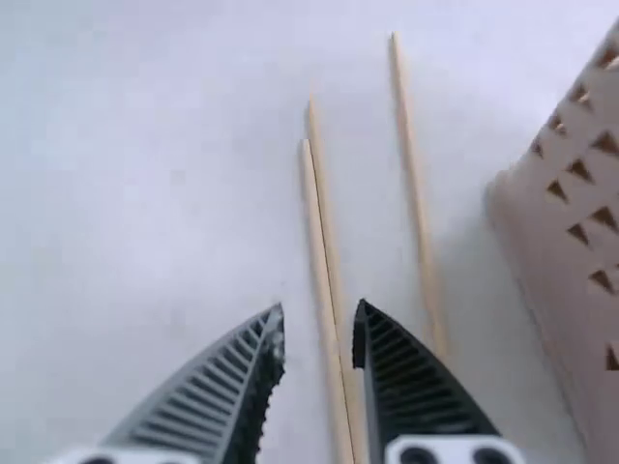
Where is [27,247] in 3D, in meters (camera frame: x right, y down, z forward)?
(-0.152, 0.008, 0.235)

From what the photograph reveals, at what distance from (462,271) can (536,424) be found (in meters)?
0.07

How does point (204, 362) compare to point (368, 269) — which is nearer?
point (204, 362)

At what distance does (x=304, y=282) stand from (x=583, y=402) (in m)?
0.12

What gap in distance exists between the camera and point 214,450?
7.7cm

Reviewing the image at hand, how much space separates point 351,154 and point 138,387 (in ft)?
0.50

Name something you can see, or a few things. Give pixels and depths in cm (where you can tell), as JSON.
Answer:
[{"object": "single chopstick", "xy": [411, 185], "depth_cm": 21.9}, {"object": "basket wall", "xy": [571, 222]}]

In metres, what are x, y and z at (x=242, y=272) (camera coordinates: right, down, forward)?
(-0.033, 0.019, 0.212)

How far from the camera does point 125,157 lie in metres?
0.25

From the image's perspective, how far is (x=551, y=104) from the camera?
22.3 cm

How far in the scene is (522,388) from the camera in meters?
0.18

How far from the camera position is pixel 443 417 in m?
0.08

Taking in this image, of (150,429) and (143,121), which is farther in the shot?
(143,121)

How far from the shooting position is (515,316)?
191 millimetres

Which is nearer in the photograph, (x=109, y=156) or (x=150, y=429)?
(x=150, y=429)

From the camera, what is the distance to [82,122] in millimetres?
264

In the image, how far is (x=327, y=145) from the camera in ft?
0.77
